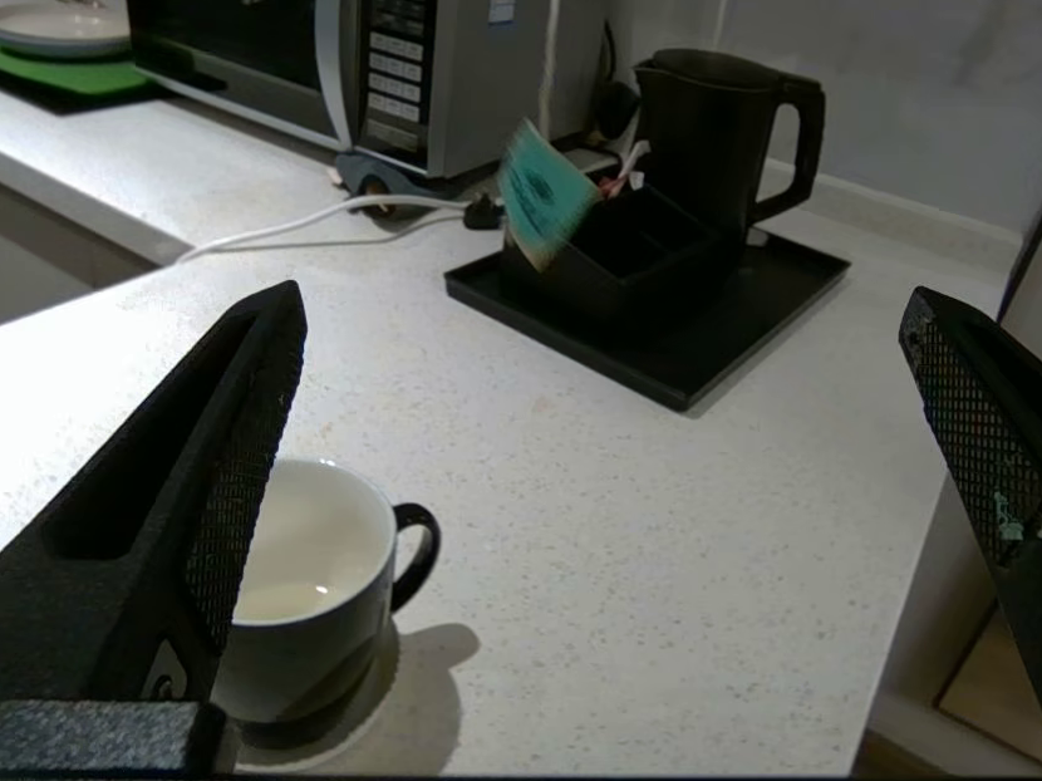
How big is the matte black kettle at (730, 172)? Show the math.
Real span ≈ 16.9 cm
Edge pixels: (730, 55), (730, 239)
Span in the image = 239 - 55 = 184 px
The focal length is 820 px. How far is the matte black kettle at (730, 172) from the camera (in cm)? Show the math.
Depth = focal length × real span / span in the image = 820 × 16.9 / 184 = 75.3 cm
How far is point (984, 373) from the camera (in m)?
0.110
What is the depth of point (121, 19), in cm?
116.2
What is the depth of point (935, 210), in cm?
94.2
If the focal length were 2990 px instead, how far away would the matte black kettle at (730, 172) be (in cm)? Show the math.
Depth = focal length × real span / span in the image = 2990 × 16.9 / 184 = 274.6 cm
